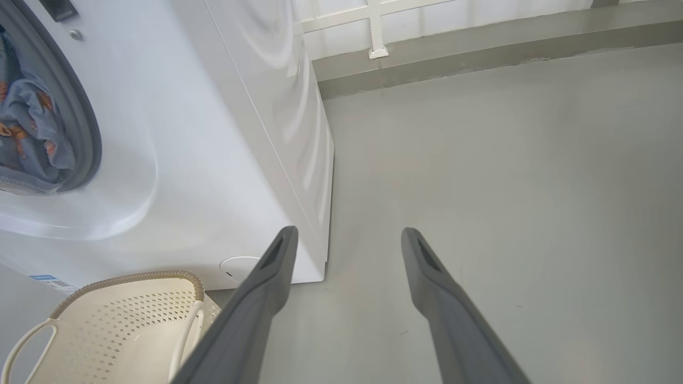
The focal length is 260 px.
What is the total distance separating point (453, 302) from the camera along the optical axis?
71 mm

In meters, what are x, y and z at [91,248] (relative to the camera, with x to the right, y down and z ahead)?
(-0.355, 0.083, 0.359)

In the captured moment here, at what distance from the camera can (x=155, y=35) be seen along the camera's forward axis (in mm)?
156

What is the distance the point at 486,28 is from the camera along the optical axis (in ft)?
2.420

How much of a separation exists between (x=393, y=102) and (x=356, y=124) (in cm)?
11.7

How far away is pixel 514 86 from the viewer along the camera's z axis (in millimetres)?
608

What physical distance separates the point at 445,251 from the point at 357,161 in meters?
0.261

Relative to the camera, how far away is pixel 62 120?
0.735 ft

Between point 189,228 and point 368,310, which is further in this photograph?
point 368,310

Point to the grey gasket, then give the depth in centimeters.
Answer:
[88, 122], 22.8 centimeters

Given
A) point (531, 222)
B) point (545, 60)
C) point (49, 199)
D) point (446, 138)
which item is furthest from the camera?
point (545, 60)

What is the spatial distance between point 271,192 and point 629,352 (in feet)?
1.401

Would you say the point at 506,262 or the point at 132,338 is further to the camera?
the point at 132,338

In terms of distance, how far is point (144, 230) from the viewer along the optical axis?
0.316 metres

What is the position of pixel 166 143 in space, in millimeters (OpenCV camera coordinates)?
(-147, -40, 218)

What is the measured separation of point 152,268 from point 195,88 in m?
0.346

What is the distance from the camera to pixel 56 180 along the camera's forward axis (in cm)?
27.8

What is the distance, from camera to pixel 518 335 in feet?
1.015
